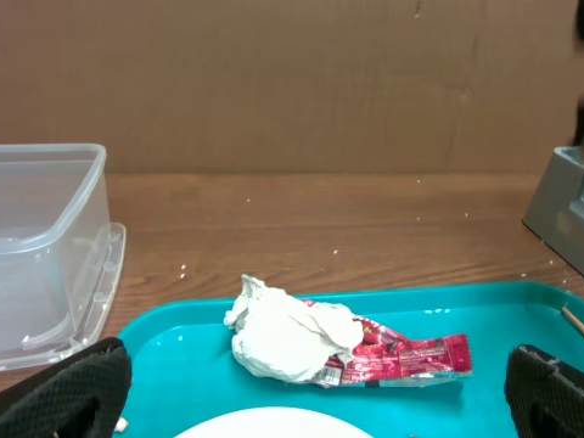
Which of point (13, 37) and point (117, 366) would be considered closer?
point (117, 366)

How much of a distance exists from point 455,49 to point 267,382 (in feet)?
1.692

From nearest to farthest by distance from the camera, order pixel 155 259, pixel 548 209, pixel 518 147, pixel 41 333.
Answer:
pixel 41 333, pixel 155 259, pixel 548 209, pixel 518 147

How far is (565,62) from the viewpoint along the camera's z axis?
0.574m

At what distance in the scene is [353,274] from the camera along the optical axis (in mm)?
404

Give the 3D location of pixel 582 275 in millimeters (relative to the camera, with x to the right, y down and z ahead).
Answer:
(321, 63, 412)

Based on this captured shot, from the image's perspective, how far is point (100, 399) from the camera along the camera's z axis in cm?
8.6

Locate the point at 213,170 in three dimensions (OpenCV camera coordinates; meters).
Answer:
(-0.118, -0.073, 0.613)

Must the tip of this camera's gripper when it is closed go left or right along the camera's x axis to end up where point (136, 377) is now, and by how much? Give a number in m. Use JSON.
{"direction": "left", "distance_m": 0.116}

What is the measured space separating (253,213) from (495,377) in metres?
0.325

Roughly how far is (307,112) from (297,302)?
366mm

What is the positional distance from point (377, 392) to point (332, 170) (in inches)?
15.89

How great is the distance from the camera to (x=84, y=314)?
33.1 centimetres

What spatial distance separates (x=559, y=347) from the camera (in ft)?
1.037

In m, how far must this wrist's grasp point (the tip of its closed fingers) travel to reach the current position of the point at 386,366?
0.200

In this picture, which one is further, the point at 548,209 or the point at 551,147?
the point at 551,147

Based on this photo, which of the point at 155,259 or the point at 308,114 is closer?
the point at 155,259

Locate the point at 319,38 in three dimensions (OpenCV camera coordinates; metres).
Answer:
(0.037, -0.244, 0.530)

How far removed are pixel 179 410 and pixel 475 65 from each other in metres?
0.579

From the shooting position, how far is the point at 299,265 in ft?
1.360

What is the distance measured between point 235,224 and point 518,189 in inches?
17.71

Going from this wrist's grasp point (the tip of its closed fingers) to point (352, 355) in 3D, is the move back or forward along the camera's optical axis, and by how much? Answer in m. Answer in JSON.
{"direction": "forward", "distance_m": 0.181}

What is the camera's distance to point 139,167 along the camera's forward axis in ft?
1.976

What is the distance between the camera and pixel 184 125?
57.6 cm

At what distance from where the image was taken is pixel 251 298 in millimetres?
286

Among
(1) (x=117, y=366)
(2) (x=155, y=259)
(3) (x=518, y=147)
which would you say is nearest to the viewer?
(1) (x=117, y=366)

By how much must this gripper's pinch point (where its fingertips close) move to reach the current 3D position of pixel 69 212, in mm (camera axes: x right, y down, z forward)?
(-159, -39, 188)
